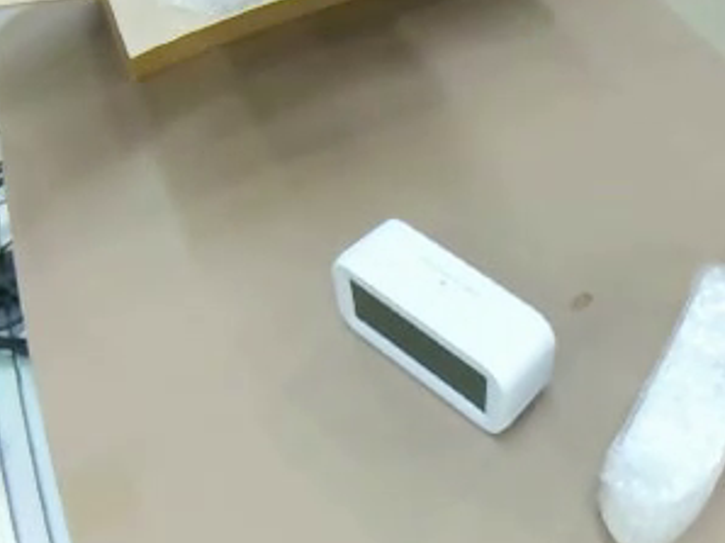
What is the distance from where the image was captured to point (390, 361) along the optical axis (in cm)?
55.2

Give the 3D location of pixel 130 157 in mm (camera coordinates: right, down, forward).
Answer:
(-190, -96, 704)

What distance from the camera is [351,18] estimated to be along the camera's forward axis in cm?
78.2

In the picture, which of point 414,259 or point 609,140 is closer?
point 414,259

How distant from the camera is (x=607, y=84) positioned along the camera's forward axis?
2.273 feet

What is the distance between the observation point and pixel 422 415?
524 mm

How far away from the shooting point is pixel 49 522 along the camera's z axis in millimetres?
673

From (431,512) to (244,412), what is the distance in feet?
0.445

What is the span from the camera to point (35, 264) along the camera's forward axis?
64.8cm

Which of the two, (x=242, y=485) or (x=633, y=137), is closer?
(x=242, y=485)

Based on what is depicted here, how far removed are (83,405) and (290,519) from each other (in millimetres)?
169

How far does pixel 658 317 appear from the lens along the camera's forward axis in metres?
0.547

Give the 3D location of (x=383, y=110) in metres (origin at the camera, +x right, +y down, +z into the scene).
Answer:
(0.015, -0.128, 0.697)

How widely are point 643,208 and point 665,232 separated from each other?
0.087 ft

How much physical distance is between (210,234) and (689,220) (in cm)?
34.3

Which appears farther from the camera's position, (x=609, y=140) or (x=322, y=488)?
(x=609, y=140)

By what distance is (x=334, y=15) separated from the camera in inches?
30.99

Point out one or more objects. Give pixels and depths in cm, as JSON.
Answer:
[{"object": "bare clock", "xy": [441, 322], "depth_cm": 48.0}, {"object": "wrapped clock", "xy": [694, 407], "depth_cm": 41.9}]
